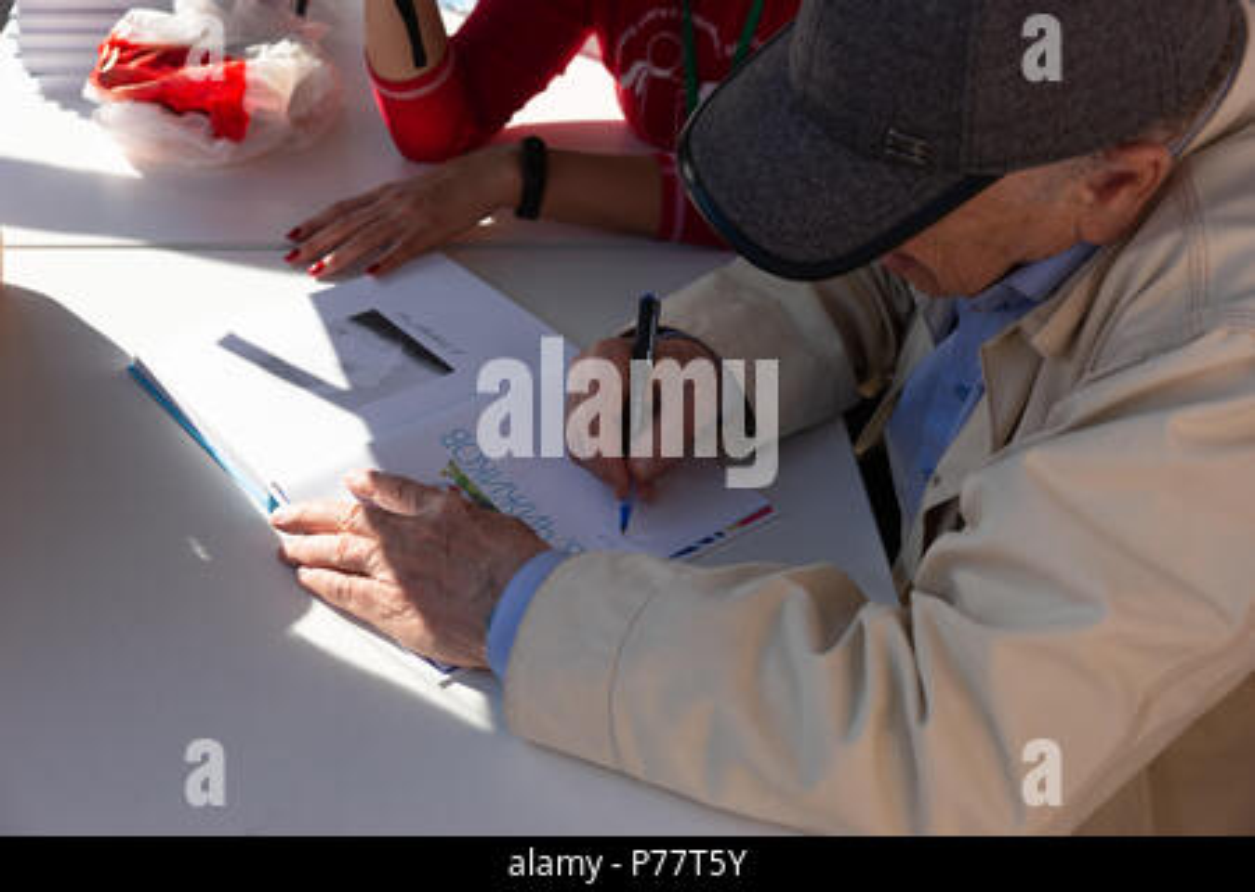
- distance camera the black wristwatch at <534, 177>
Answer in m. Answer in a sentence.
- The black wristwatch at <534, 177> sits 1.402 m from the camera.
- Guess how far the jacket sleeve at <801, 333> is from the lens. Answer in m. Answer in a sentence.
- The jacket sleeve at <801, 333> appears at a camera distance of 1.293 m.
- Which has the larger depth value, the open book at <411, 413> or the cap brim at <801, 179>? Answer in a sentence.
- Between the open book at <411, 413> and the cap brim at <801, 179>, the greater distance from the camera belongs to the open book.
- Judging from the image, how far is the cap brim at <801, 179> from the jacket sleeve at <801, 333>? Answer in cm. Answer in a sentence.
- Between the cap brim at <801, 179> and the jacket sleeve at <801, 333>, the distance is 26.1 cm.
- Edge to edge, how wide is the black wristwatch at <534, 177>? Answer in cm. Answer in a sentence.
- The breadth of the black wristwatch at <534, 177> is about 1.7 cm.
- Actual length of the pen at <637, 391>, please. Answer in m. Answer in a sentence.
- At full length, the pen at <637, 391> measures close to 0.137 m.
